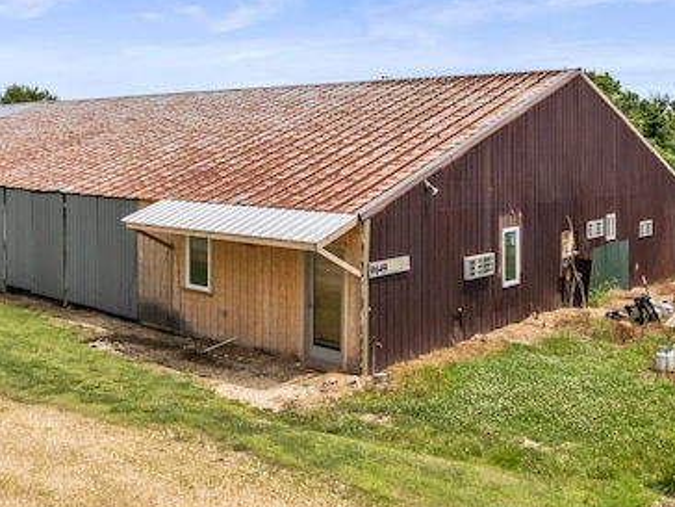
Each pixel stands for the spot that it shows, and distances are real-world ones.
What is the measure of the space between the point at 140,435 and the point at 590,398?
6.54 meters

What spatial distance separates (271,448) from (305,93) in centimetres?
1507

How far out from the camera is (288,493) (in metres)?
8.07

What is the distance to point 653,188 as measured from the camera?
77.6 feet

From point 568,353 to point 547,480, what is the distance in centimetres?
616

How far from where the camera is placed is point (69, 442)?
30.0ft

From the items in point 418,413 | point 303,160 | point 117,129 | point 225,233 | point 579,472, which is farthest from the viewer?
point 117,129

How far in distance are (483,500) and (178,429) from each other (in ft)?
12.8

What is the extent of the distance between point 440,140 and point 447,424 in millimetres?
6748

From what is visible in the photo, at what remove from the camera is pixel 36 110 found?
30487 mm

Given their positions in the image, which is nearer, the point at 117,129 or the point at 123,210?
the point at 123,210

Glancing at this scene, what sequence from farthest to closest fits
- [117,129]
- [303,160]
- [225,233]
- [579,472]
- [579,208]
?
[117,129] → [579,208] → [303,160] → [225,233] → [579,472]

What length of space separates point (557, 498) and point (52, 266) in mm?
13400

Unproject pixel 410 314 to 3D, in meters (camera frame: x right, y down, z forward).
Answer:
(1.28, 1.09, 14.06)

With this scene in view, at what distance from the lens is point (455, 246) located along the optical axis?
49.7 ft

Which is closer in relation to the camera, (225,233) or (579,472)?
(579,472)

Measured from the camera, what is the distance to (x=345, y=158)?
15.7 metres

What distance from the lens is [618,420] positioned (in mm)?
10819

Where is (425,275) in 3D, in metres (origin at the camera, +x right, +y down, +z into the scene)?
(1.57, 0.40, 14.40)

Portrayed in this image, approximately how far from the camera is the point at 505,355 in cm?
1439

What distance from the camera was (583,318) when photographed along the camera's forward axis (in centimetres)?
1781

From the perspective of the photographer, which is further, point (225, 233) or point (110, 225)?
point (110, 225)

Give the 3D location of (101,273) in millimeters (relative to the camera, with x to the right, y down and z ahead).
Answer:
(-5330, 465, 16891)
